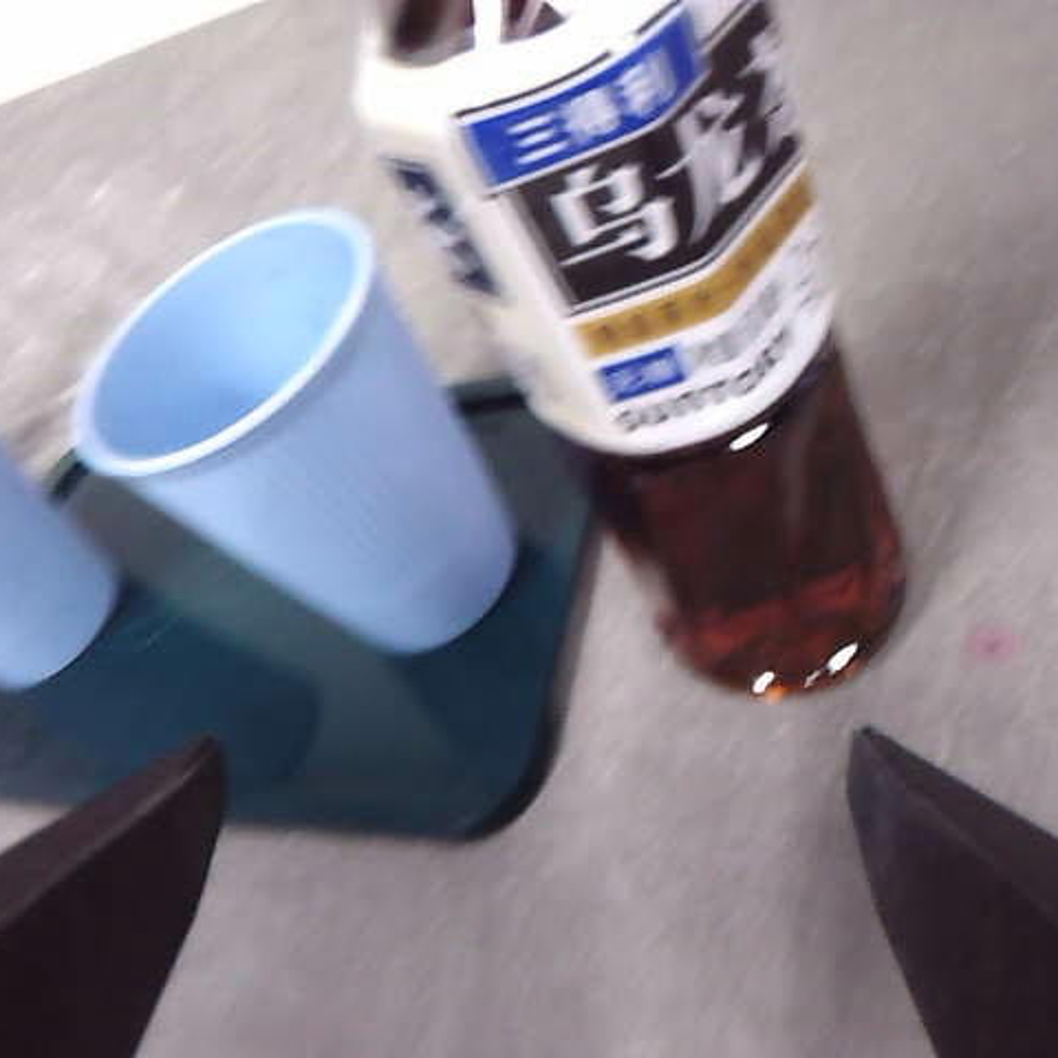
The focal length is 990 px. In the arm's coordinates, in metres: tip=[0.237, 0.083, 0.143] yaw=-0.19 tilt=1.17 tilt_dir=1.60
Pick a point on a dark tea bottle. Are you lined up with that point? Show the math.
Dark tea bottle: pixel (695, 331)
Where the gripper would land if lowered vertically: (805, 1029)
Error right in the image ≈ 0.029 m (measured parallel to the ground, though from here the point appears left of the landing spot)
Error up in the image ≈ 0.068 m
Image right, in the arm's axes = (cos(yaw), sin(yaw)) = (cos(-0.19), sin(-0.19)) = (0.982, -0.189)
Image up, in the arm's axes = (-sin(yaw), cos(yaw)) = (0.189, 0.982)
Move = error right · image right + error up · image up = 0.029 · (0.982, -0.189) + 0.068 · (0.189, 0.982) = (0.041, 0.061) m
Target = tip + move = (0.237, 0.083) + (0.041, 0.061) = (0.278, 0.144) m
Length of the move = √(0.041² + 0.061²) = 0.073 m
Lined up (within 0.02 m)? 0.073 ≥ 0.02, so no
